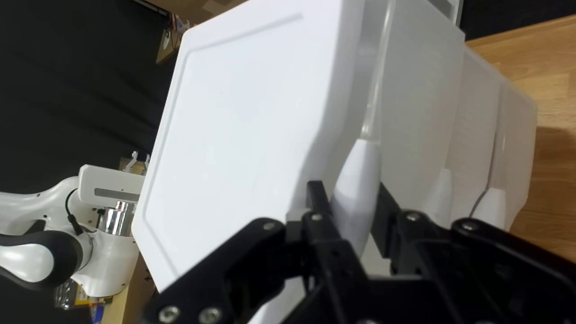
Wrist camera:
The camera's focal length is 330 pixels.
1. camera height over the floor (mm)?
420 millimeters.
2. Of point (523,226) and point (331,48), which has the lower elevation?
Point (523,226).
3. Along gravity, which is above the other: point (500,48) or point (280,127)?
Point (280,127).
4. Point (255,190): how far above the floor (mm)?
300 millimeters.
